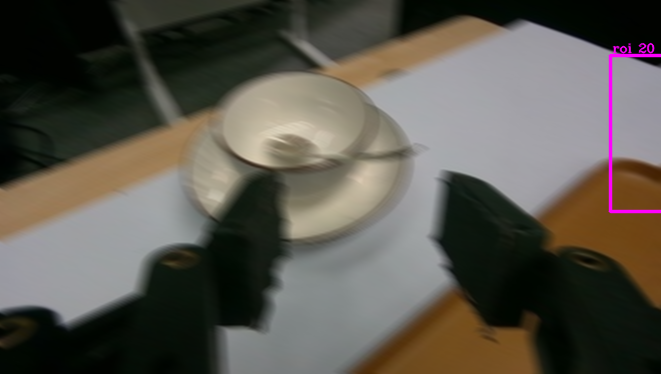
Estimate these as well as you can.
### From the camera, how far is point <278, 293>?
About 232 millimeters.

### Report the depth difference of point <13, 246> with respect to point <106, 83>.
Approximately -1368 millimeters.

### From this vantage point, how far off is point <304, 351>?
About 207 millimeters from the camera.

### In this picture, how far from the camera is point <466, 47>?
465 millimeters or so.

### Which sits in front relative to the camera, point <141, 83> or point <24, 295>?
Point <24, 295>, it seems.

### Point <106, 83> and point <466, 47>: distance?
~1752 millimeters

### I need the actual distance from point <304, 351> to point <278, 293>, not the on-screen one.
They're about 42 millimeters apart.

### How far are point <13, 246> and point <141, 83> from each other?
Close to 1616 millimeters.

